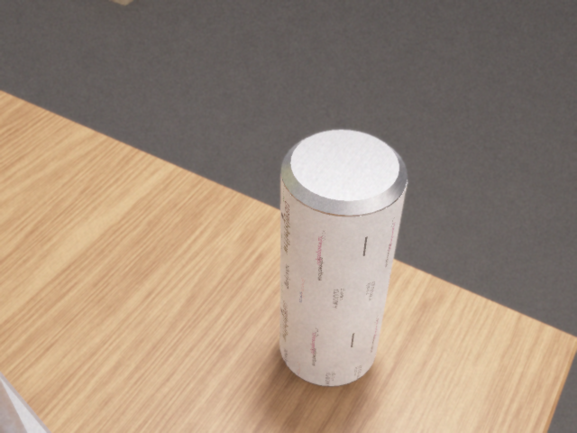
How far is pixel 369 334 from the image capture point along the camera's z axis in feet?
1.12

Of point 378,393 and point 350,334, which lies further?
point 378,393

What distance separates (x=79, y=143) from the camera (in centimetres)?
50.8

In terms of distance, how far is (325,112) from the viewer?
1.71 m

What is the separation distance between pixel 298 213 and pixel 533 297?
3.706 feet

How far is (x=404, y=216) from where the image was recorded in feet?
4.78

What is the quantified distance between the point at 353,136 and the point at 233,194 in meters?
0.18

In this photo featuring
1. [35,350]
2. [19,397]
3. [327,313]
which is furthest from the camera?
[35,350]

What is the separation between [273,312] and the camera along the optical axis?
1.319 ft

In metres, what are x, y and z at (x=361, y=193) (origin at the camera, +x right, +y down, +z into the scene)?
(0.029, -0.009, 0.278)

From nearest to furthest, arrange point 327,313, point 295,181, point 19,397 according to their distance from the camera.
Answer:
point 295,181 → point 327,313 → point 19,397

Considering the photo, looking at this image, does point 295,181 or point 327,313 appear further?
point 327,313

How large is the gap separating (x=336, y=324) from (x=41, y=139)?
0.970ft

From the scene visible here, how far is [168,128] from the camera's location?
1.66m

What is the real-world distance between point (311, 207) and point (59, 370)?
184 millimetres

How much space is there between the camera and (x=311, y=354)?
0.35m

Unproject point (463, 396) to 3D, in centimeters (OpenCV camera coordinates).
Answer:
(9.2, 9.4, 36.5)

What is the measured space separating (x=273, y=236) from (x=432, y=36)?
1.66 meters

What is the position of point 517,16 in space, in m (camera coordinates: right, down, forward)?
(0.675, -0.587, 2.053)

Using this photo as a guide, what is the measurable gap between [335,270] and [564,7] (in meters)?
2.08

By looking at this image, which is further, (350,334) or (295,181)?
(350,334)

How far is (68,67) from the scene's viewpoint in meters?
1.83

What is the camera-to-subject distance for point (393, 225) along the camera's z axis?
294 millimetres
